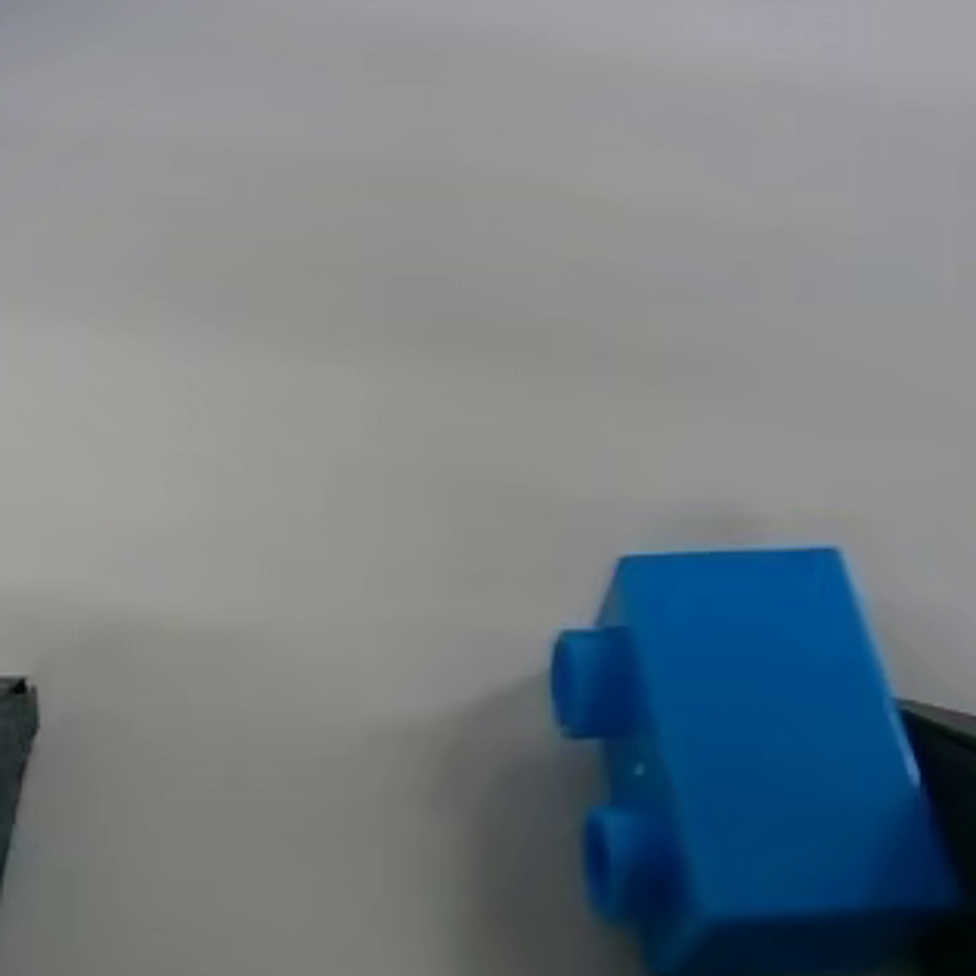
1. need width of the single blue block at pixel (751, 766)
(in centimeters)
Maybe 2.4 centimeters.
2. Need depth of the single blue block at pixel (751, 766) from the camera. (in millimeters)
Roughly 88 millimeters from the viewpoint.
